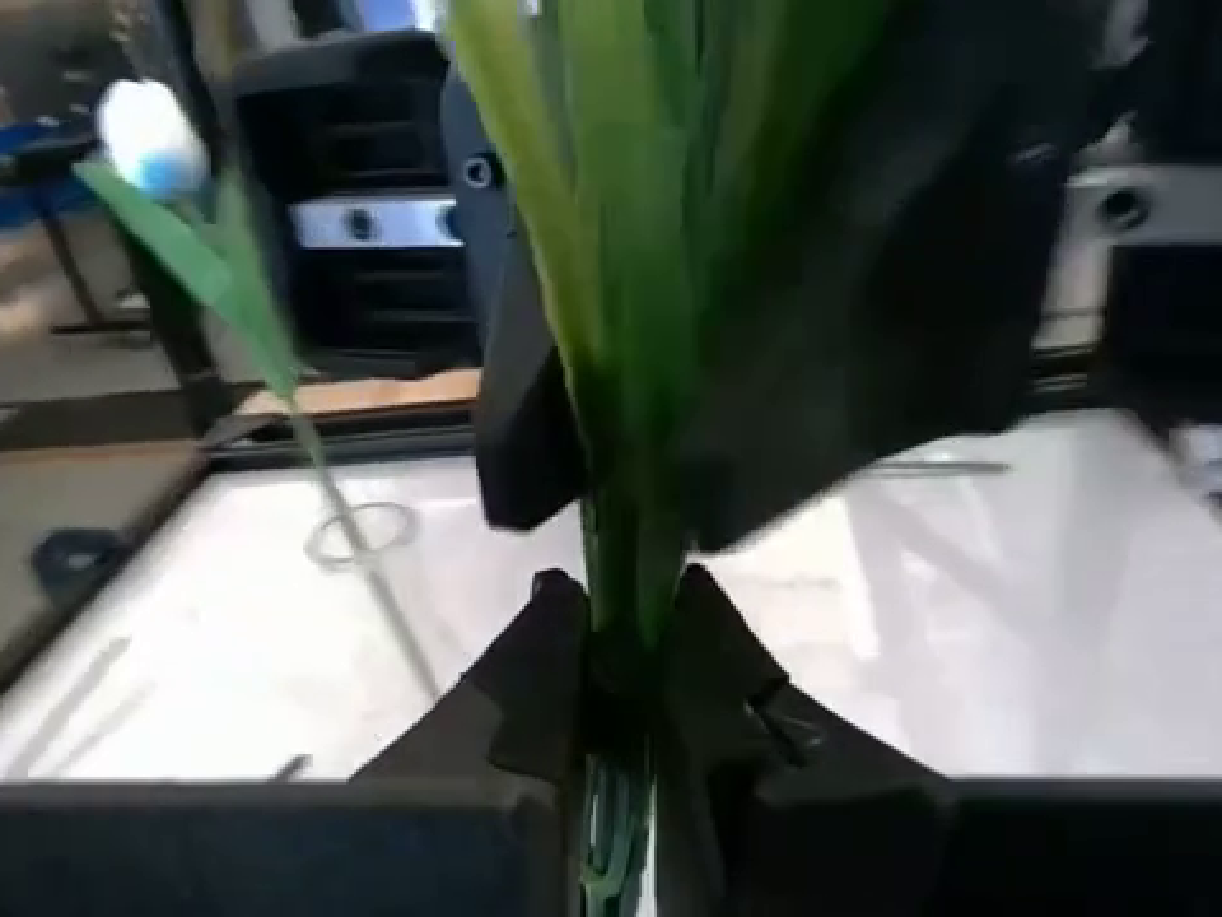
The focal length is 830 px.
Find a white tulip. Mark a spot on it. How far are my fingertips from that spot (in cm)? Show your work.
Where the fingertips would meet: pixel (600, 610), depth ≈ 11.0 cm
White tulip: pixel (146, 131), depth ≈ 31.5 cm
Ahead = object depth − fingertip depth = 31.5 − 11.0 = 20.5 cm
Right of the fingertips ≈ -15.5 cm
Down from the fingertips ≈ -14.8 cm
Straight-line distance = √(ahead² + right² + down²) = √(20.5² + (-15.5)² + (-14.8)²) = 29.7 cm
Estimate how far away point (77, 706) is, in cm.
50.0
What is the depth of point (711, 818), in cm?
6.1
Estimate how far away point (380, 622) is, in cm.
52.2
